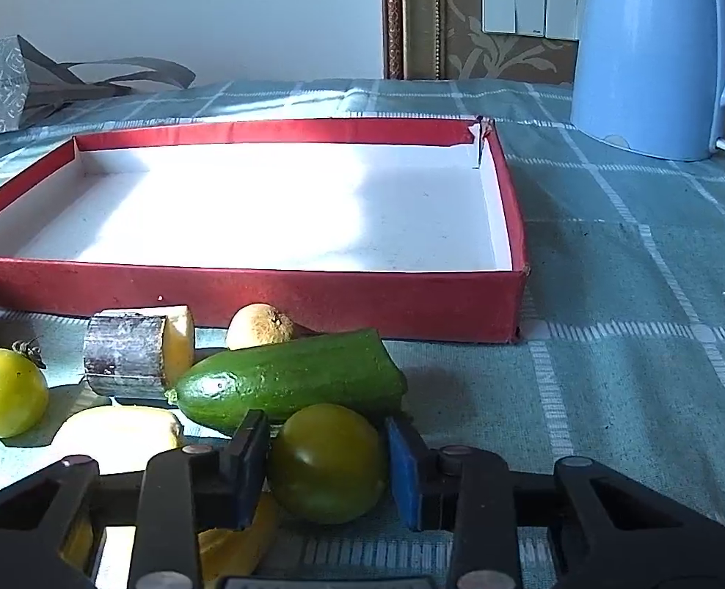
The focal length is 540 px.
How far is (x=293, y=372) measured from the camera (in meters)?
0.168

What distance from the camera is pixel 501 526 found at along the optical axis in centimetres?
7.1

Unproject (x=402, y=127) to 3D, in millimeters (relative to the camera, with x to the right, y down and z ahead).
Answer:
(28, -114, 366)

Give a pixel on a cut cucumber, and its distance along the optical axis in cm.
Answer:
[295,378], 16.7 cm

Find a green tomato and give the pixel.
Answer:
(328, 484)

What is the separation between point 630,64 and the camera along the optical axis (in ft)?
1.340

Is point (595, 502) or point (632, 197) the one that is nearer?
point (595, 502)

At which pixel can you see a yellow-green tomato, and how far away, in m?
(5, 392), 0.166 m

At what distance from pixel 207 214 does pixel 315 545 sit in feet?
0.747

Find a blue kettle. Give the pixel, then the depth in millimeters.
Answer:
(654, 40), 387 millimeters

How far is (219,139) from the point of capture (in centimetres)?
37.9

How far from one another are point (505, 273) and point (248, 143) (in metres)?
0.243

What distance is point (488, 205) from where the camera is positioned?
1.051 feet

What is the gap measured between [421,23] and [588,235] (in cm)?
48.7

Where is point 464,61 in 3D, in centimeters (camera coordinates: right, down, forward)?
(14.2, -31.5, 69.3)

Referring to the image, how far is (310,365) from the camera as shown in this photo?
0.170 m

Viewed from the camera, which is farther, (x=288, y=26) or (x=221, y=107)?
(x=288, y=26)

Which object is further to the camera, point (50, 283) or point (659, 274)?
point (659, 274)

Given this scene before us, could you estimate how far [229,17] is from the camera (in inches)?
28.08

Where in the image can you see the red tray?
(258,297)

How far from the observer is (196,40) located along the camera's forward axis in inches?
28.97

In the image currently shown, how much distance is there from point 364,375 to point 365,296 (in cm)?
5.2
